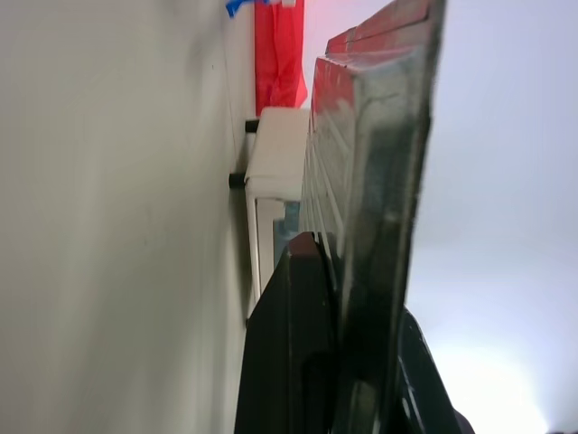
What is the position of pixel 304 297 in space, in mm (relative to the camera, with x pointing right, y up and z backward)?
(3, -14, -65)

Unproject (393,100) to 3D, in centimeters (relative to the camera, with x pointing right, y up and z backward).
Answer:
(1.7, 1.9, -5.9)

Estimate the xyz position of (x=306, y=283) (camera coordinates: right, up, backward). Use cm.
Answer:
(0.3, -1.2, -6.7)

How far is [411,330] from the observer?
66 mm

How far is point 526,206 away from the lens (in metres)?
0.80

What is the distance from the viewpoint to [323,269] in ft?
0.23

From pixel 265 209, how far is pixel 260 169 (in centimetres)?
4.1

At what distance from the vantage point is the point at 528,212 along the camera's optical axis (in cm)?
80.8

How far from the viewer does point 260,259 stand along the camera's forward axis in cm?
41.2

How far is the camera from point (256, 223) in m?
0.38

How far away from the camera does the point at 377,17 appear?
8.4 centimetres

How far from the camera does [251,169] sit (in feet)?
1.19

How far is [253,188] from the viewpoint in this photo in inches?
13.98
